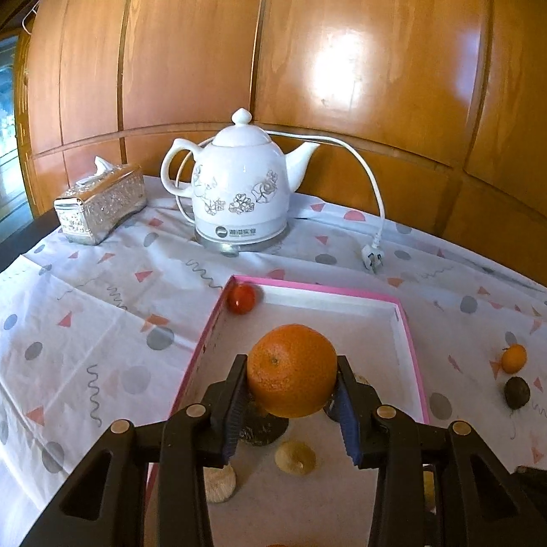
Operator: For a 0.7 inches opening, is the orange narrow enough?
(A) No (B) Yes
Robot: A
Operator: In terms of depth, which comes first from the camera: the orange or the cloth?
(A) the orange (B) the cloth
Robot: A
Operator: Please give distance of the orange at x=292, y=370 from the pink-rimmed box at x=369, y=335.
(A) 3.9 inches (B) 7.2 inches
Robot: B
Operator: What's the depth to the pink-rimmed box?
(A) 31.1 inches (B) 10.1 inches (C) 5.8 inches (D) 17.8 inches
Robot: B
